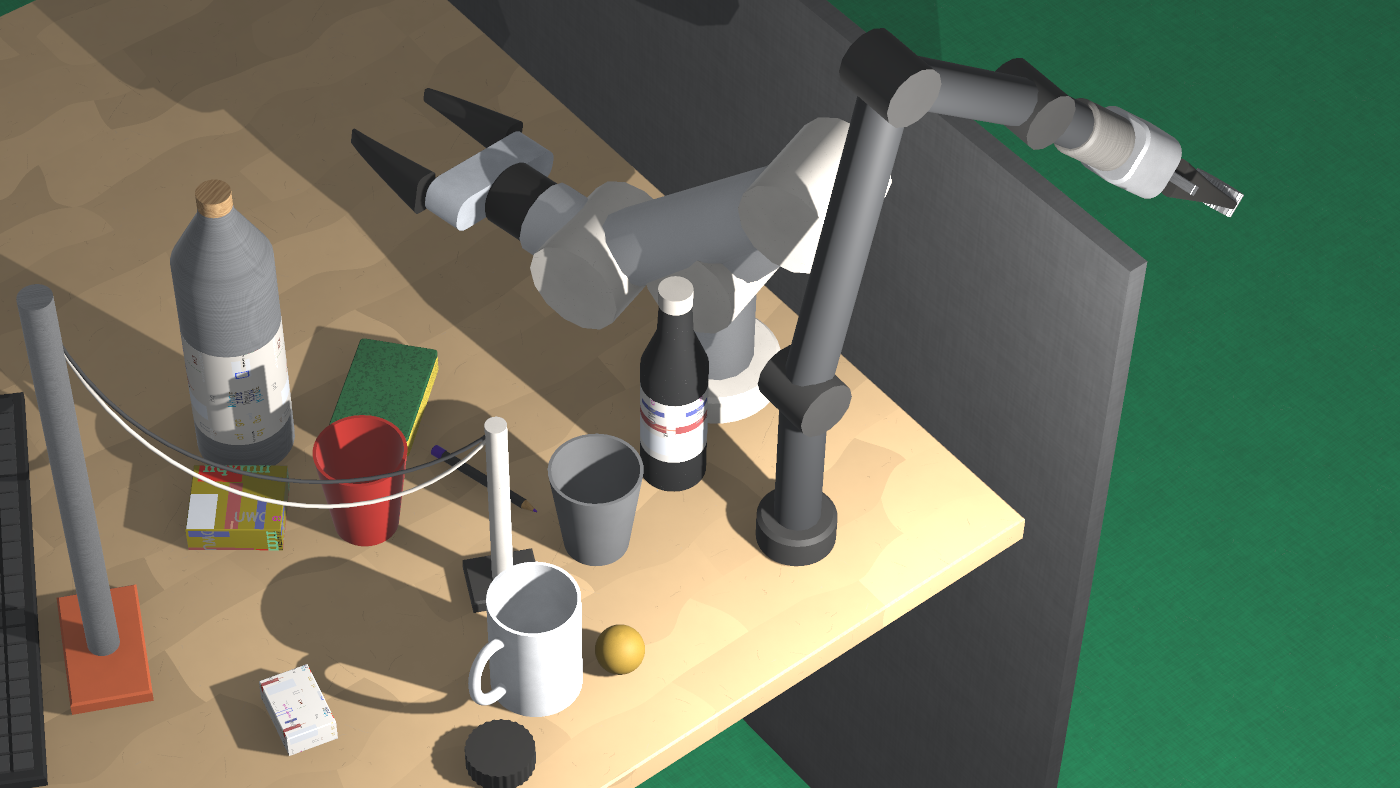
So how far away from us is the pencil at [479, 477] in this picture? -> ~2.87 m
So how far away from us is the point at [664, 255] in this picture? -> ~2.80 m
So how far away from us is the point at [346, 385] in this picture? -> ~2.92 m
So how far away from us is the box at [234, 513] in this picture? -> ~2.81 m
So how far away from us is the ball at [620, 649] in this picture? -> ~2.71 m
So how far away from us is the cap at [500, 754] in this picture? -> ~2.66 m
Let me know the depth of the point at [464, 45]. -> ~3.27 m
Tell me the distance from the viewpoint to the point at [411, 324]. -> ~3.01 m
